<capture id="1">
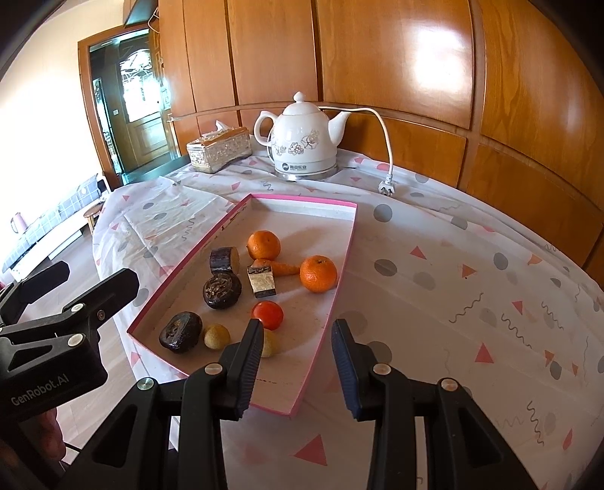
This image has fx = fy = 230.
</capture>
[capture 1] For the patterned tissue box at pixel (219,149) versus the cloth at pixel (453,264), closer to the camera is the cloth.
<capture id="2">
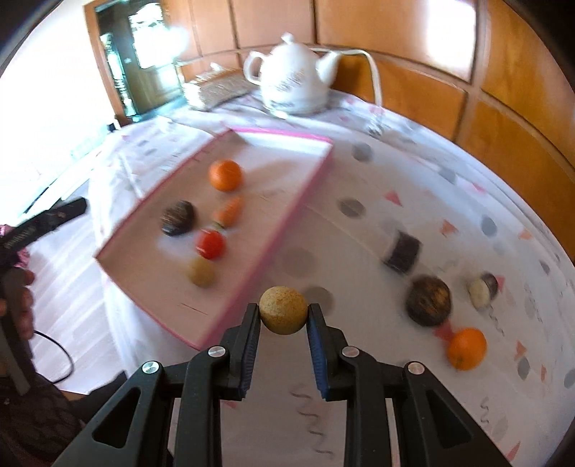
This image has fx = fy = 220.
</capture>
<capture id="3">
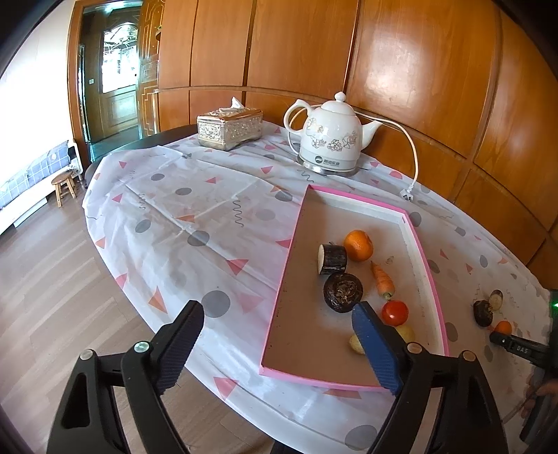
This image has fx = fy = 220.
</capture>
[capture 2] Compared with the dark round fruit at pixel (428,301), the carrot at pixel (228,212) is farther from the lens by 2.7 inches.
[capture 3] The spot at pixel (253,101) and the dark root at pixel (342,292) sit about 29.0 inches from each other.
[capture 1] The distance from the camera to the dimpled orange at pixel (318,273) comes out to 9.2 inches.
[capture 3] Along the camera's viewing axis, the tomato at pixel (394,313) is 7.6 inches out.
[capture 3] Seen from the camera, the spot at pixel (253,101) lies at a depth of 25.8 inches.
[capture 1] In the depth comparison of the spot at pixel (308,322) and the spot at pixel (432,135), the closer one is the spot at pixel (308,322).
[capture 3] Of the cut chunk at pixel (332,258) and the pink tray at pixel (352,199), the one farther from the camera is the pink tray.
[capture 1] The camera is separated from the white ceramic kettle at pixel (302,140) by 16.8 inches.
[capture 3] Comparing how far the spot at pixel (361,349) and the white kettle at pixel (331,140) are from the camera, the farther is the white kettle at pixel (331,140).
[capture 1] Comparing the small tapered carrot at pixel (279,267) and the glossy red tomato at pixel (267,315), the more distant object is the small tapered carrot.
